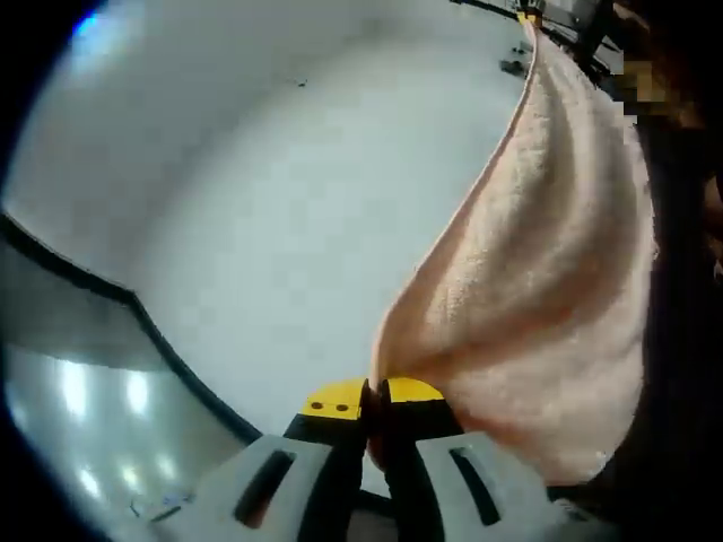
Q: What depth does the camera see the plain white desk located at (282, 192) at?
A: 88.5 cm
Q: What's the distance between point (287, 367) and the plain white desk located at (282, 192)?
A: 66.2 cm
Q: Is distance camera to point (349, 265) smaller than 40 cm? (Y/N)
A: N
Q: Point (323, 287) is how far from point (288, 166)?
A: 56.6 cm
